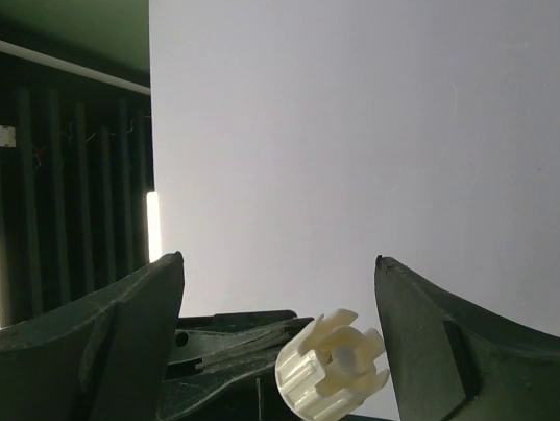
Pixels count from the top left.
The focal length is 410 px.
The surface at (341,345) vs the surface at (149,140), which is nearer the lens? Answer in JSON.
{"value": "surface at (341,345)"}
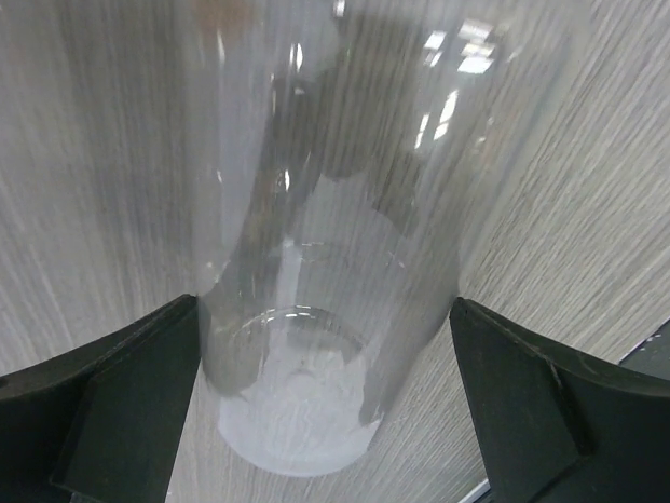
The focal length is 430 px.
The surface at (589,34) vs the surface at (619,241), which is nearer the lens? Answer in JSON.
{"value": "surface at (589,34)"}
